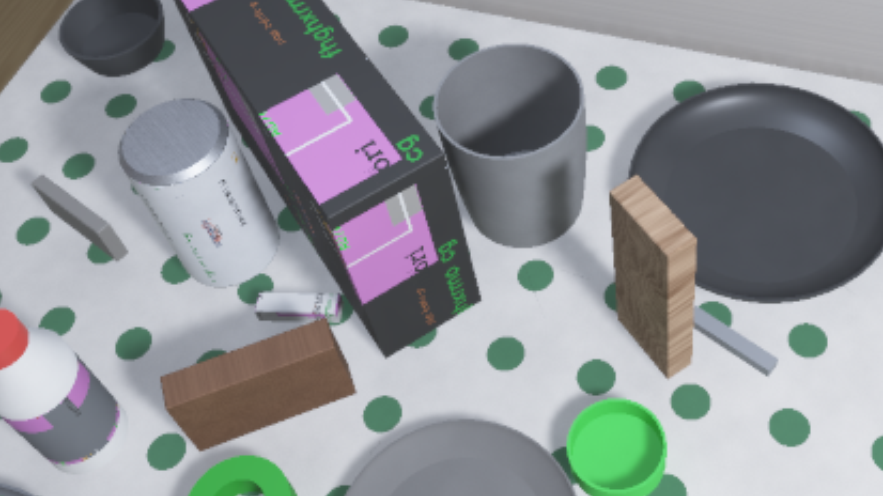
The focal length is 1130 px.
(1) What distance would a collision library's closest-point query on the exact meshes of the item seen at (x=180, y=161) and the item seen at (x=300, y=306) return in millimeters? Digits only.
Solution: 18
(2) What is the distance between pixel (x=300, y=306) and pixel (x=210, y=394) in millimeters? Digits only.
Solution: 97
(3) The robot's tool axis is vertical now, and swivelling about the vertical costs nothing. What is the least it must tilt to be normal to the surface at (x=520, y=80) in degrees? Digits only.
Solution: 88
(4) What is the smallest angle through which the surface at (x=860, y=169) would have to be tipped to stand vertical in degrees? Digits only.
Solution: 63
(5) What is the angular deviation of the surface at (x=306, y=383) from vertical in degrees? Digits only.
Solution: 0
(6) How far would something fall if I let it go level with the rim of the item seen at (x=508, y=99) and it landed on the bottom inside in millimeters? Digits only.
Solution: 101
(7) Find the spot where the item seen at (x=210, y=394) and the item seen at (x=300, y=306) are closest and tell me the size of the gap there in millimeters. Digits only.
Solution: 31
